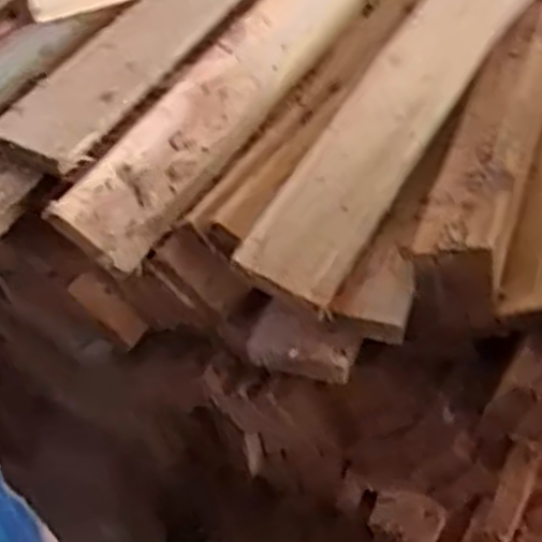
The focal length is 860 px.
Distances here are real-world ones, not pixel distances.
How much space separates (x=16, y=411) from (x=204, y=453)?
1.112 feet

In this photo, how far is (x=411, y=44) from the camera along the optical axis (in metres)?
0.726

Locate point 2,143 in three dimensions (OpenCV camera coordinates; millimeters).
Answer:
(-204, -97, 661)

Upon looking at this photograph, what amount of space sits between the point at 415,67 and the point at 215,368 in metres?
0.302

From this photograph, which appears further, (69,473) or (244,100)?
(69,473)

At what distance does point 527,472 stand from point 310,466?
228 millimetres

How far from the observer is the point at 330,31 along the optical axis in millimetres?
774

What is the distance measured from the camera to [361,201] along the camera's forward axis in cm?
61.4

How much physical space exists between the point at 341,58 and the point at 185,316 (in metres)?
0.263

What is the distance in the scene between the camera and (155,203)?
65.1 centimetres

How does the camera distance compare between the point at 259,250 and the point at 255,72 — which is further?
the point at 255,72

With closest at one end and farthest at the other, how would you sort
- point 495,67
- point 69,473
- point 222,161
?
point 222,161
point 495,67
point 69,473

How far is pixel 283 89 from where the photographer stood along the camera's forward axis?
0.734 meters

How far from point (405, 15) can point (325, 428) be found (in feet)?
1.230

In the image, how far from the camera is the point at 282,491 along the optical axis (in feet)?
2.848

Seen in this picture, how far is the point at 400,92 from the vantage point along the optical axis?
0.691m

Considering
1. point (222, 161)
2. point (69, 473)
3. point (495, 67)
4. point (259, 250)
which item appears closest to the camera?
point (259, 250)

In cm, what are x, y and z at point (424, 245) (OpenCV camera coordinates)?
(10.4, -1.8, 58.0)

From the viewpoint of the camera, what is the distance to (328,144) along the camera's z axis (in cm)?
64.9

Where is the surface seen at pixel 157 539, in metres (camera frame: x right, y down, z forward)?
(-0.149, 0.353, 1.152)

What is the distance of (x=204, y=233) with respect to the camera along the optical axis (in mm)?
633

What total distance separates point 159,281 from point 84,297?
0.082 meters
